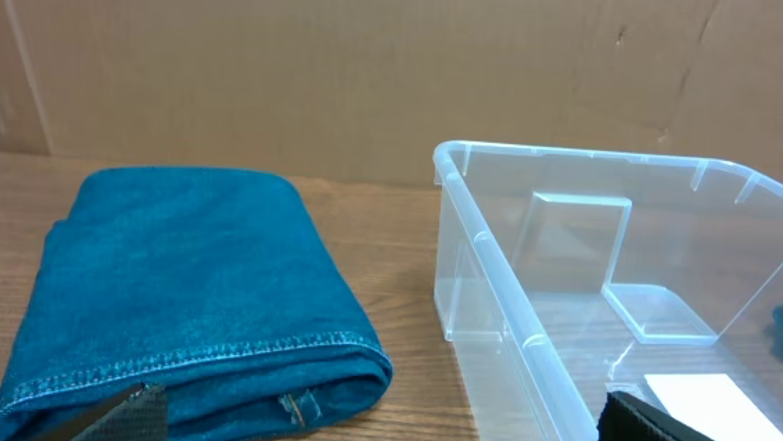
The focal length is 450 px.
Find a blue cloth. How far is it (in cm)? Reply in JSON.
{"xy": [193, 298], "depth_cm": 29.2}
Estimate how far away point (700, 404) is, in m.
0.327
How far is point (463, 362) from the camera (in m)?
0.316
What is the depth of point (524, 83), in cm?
55.9
